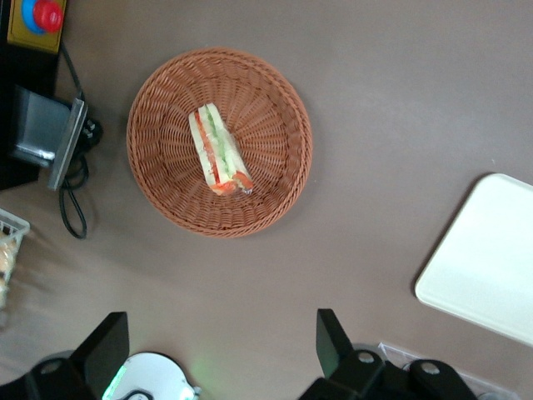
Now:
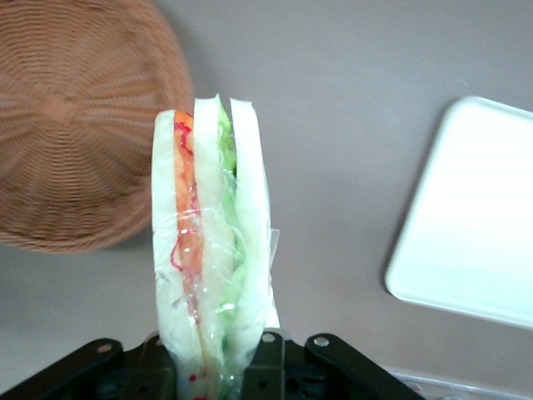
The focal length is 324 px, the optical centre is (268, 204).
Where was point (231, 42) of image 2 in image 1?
[339, 117]
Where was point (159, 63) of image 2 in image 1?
[295, 130]
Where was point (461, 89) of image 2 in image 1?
[492, 166]
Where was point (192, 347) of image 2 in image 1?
moved
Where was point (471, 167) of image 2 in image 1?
[491, 220]
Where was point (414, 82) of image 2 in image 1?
[459, 157]
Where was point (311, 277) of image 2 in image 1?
[362, 276]
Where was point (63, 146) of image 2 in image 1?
hidden
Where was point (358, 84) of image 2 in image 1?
[419, 154]
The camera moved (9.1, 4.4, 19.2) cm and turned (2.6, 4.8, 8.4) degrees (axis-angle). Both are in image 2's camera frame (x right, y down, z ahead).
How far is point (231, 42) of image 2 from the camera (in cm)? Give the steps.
Match in image 1: (339, 117)
Lens distortion: small
Without the rotation = (339, 117) rotated by (-2.6, -4.8, -8.4) degrees = (298, 126)
Disparity in y = 126 - 42 = 84 px
Pixels from centre = 126 - 204 = -78 px
Depth = (focal length * move down - pixels from centre * move ahead) / disparity = (324 * 4.4 - (-78) * 19.2) / 84 = (1425.6 - (-1497.6)) / 84 = 2923.2 / 84 = 34.8 cm
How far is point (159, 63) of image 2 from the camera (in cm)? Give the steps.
Match in image 1: (295, 130)
Lens distortion: small
Without the rotation = (295, 130) rotated by (-2.6, -4.8, -8.4) degrees = (258, 144)
Disparity in x = 258 - 159 = 99 px
Pixels from centre = 258 - 268 = -10 px
Depth = (focal length * move right - pixels from centre * move ahead) / disparity = (324 * 9.1 - (-10) * 19.2) / 99 = (2948.4 - (-192)) / 99 = 3140.4 / 99 = 31.7 cm
